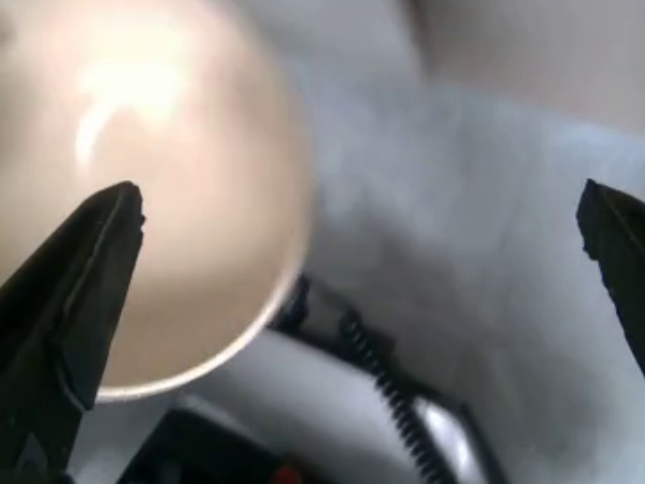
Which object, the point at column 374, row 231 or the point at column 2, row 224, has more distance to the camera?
the point at column 374, row 231
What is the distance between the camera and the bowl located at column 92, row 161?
25.8cm
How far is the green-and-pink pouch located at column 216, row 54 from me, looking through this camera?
not visible
